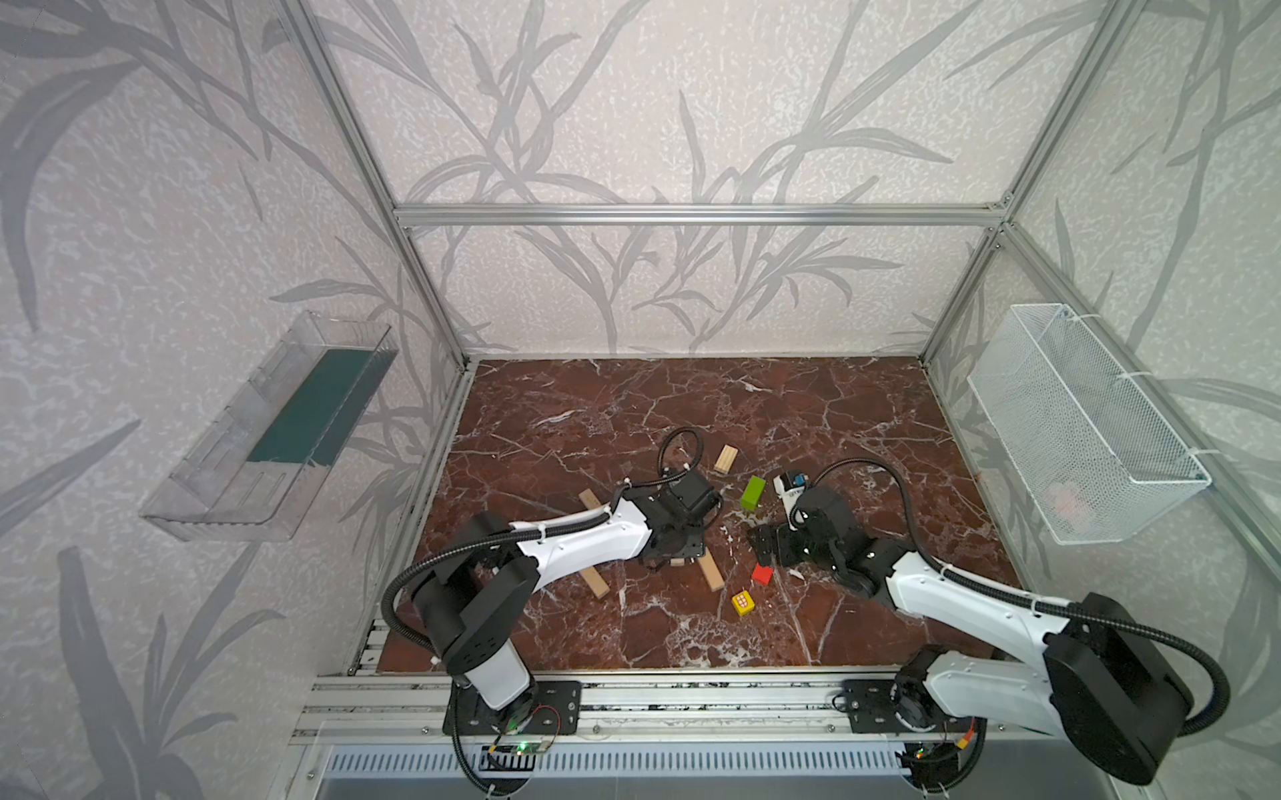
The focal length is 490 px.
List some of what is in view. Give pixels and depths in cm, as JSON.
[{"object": "white wire basket", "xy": [1071, 461], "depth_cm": 80.8}, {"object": "yellow dice cube", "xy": [743, 603], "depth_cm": 83.9}, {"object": "grooved wood block", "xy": [728, 453], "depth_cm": 104.1}, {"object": "green block", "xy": [752, 491], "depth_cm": 97.9}, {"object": "clear plastic bin", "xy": [249, 472], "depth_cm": 64.8}]
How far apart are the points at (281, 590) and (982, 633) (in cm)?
92.3
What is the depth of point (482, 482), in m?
1.016
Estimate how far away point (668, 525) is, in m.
0.631
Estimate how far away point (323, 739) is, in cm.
73.3
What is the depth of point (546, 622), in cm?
83.9
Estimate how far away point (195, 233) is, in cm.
59.0
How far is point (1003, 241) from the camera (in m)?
0.976
